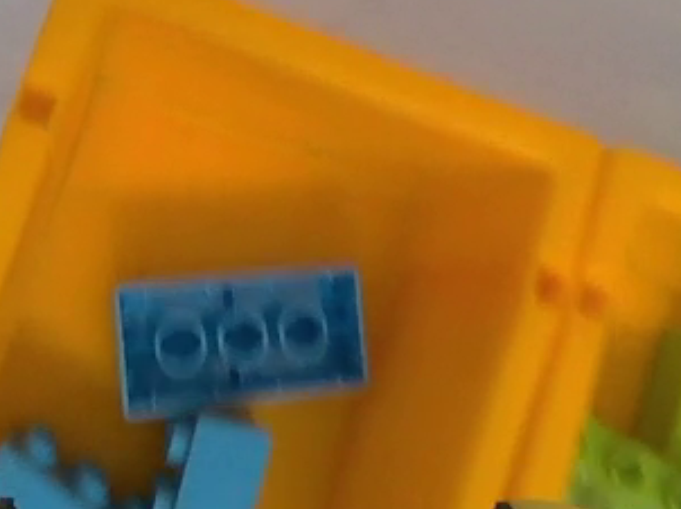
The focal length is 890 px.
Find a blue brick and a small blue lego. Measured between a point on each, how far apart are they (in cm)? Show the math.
Blue brick: at (269, 334), depth ≈ 23.0 cm
Small blue lego: at (219, 453), depth ≈ 21.0 cm
Difference in the image plane ≈ 2.9 cm
Depth difference = 23.0 − 21.0 = 2.0 cm
Distance = √(difference in the image plane² + depth difference²) = √(2.9² + 2.0²) = 3.5 cm
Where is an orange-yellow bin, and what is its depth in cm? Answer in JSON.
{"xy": [195, 136], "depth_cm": 24.9}
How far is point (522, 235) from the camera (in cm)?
19.2
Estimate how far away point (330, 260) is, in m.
0.25
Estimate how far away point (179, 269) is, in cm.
24.6
